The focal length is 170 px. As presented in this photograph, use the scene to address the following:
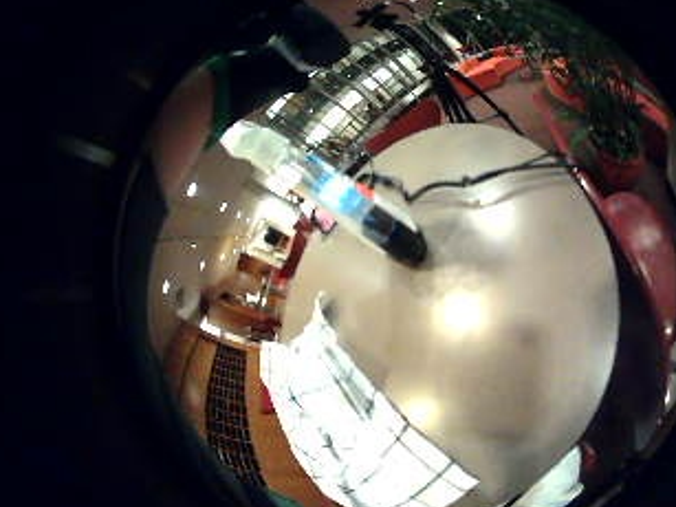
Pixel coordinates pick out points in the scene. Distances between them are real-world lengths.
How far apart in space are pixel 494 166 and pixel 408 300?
19.6 cm

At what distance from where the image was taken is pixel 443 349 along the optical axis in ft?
0.37

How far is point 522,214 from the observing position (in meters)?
0.09

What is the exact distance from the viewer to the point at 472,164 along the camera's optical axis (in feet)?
0.51

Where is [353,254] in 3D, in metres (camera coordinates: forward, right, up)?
(0.337, 0.030, -0.002)

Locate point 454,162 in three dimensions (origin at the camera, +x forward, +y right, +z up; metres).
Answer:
(0.185, 0.162, 0.140)

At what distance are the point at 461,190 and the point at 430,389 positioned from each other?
0.23 meters

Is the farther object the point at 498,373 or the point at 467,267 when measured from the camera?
the point at 467,267

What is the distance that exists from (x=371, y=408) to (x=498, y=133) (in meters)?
0.40

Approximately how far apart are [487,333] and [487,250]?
7.6cm

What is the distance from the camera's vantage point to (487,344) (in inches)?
3.19

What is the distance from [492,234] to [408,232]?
0.09 meters

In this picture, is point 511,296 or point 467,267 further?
point 467,267

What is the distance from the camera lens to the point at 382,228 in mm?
153

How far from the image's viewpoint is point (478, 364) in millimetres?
80

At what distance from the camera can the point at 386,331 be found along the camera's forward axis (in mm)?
183

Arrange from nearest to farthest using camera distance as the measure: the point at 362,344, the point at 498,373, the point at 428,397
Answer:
the point at 498,373 < the point at 428,397 < the point at 362,344

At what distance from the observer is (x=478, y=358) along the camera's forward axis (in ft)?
0.27

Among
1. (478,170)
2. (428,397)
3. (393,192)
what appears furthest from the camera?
(393,192)

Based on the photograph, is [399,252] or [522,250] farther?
[399,252]

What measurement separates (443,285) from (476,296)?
3.7cm

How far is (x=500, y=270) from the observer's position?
9.4cm

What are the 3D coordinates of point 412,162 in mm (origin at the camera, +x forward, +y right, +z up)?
(284, 139, 186)
